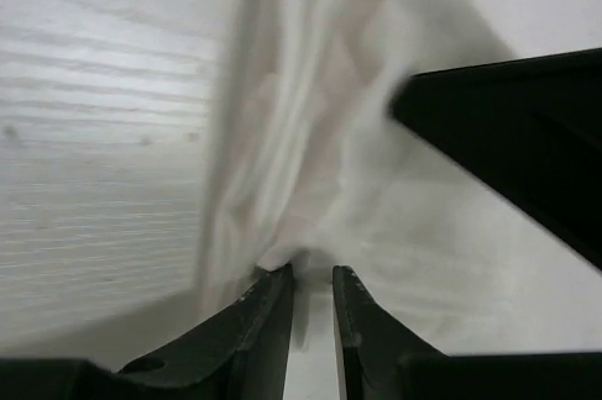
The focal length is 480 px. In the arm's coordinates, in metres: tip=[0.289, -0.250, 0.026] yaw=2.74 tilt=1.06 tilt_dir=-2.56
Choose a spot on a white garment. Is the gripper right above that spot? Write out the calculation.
White garment: at (322, 178)
Spot straight below the gripper: (283, 272)
Error right in the image: about 0.015 m
Error up in the image: about 0.030 m
Image right, in the arm's axes = (cos(yaw), sin(yaw)) = (cos(2.74), sin(2.74)) = (-0.920, 0.391)
Image up, in the arm's axes = (-sin(yaw), cos(yaw)) = (-0.391, -0.920)
Move = error right * image right + error up * image up = 0.015 * (-0.920, 0.391) + 0.030 * (-0.391, -0.920) = (-0.026, -0.022) m
New position = tip + move = (0.289, -0.250) + (-0.026, -0.022) = (0.263, -0.272) m
Length of the move = sqrt((-0.026)^2 + (-0.022)^2) = 0.034 m
Lined up (within 0.02 m)? 0.034 >= 0.02, so no
